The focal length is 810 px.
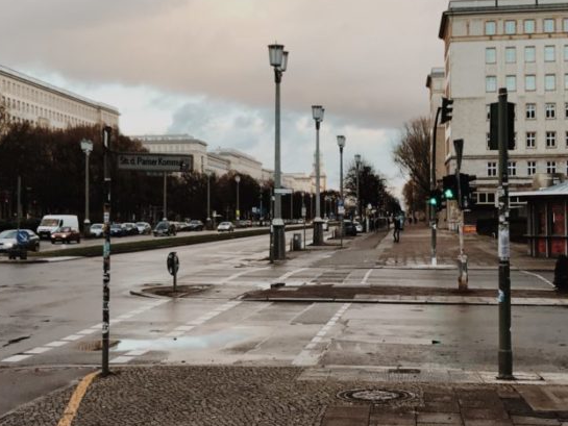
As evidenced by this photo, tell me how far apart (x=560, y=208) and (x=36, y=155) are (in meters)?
56.5

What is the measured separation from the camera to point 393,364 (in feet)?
36.1

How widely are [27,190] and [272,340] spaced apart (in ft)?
227

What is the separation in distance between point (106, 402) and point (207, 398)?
1.05m

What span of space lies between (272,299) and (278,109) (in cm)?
1552

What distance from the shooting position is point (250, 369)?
10405mm

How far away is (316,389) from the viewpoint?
8.96 metres

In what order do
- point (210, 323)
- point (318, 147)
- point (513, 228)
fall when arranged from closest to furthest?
point (210, 323) < point (318, 147) < point (513, 228)

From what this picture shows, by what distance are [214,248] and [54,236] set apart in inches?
560

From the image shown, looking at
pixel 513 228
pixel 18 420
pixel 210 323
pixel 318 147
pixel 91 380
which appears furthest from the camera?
pixel 513 228

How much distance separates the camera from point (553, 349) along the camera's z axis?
1247cm

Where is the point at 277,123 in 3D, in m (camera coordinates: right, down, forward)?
(-0.27, -3.85, 34.58)

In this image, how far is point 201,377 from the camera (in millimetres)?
9831

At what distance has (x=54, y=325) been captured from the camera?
15.6m

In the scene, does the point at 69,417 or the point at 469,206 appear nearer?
the point at 69,417

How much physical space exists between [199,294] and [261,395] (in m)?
13.2

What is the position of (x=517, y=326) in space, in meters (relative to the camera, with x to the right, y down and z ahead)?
(4.38, 2.13, 15.24)

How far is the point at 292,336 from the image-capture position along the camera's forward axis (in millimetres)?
13895

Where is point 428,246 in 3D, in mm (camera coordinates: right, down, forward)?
(9205, 2122, 51498)

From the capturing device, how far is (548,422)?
24.2 ft

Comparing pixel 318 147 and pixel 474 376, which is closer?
pixel 474 376

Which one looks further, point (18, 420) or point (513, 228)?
point (513, 228)

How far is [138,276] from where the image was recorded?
28.6m
